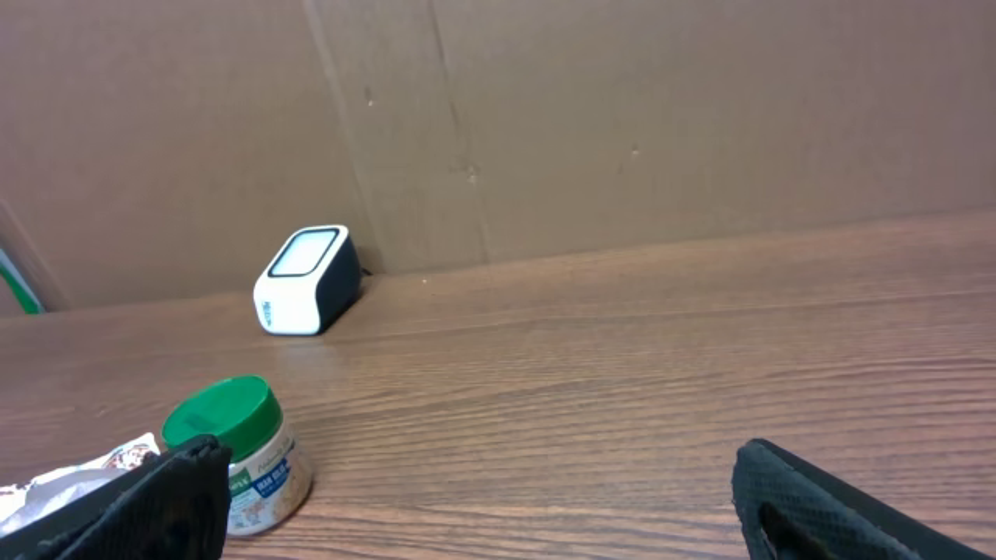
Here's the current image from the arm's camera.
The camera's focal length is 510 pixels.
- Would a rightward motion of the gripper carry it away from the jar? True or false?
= true
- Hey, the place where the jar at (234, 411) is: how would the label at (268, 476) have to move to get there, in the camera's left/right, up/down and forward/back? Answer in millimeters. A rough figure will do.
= 19 to the left / 43 up / 4 back
